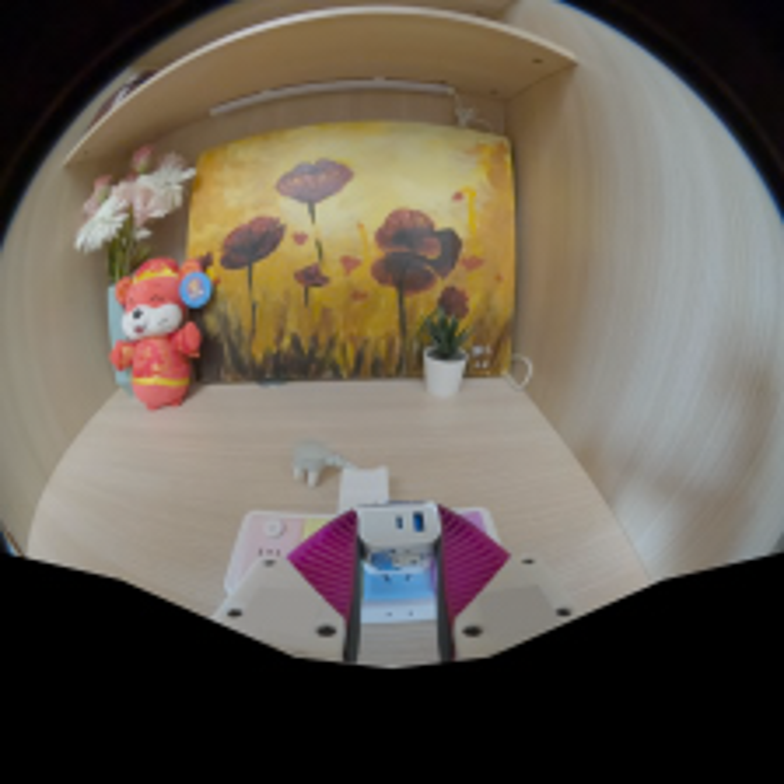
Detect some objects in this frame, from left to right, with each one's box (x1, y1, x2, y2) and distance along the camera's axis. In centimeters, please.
1. red plush toy: [108, 259, 203, 410], 33.5 cm
2. yellow flower painting: [189, 122, 514, 382], 37.6 cm
3. pastel power strip: [224, 508, 500, 595], 18.4 cm
4. white power plug: [294, 441, 354, 486], 25.5 cm
5. potted green plant: [420, 287, 472, 399], 39.8 cm

